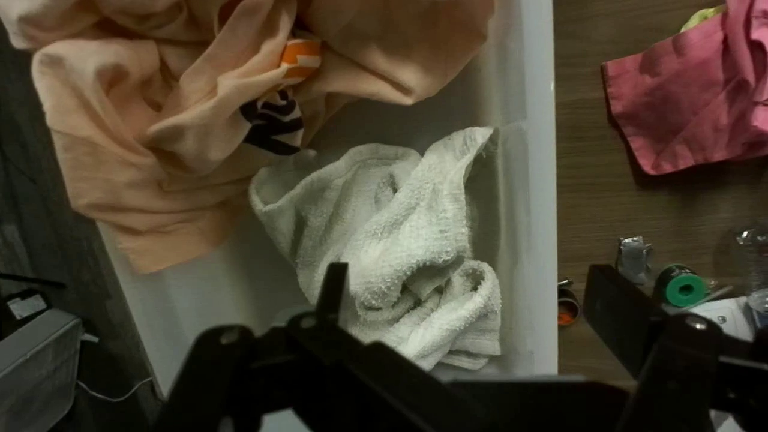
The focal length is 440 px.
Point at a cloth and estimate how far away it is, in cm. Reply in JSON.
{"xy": [433, 300], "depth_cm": 29.3}
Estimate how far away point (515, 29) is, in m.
0.218
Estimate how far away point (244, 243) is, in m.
0.363
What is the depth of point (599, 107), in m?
0.544
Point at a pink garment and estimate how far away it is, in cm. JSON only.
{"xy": [686, 92], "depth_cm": 47.5}
